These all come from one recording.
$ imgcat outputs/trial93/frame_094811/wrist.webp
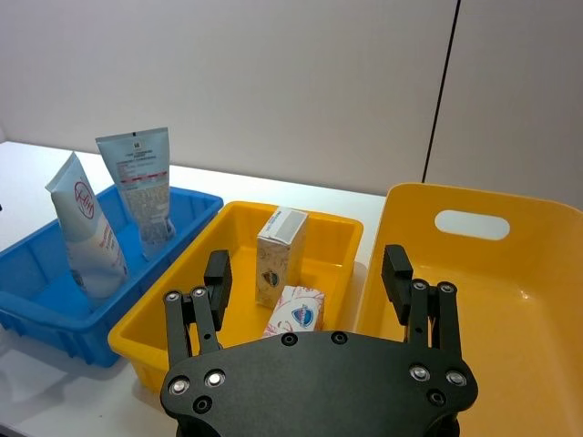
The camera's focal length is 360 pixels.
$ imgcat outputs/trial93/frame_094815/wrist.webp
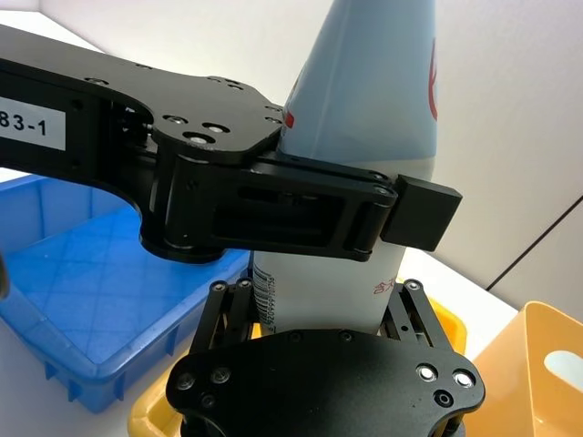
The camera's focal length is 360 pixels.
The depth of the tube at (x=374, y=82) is 75 mm.
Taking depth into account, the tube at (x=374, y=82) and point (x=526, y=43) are 390 mm apart.
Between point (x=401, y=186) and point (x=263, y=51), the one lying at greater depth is point (x=263, y=51).
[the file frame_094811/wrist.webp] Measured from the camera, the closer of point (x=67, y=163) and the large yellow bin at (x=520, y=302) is point (x=67, y=163).
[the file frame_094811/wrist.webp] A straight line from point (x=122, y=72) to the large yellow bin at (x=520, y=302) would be 706 mm long.
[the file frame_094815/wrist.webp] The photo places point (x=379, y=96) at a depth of 77 mm.
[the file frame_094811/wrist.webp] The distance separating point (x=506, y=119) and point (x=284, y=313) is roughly 414 mm.
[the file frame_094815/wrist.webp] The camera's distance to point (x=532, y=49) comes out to 360 mm.
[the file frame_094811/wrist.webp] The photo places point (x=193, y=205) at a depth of 479 mm.
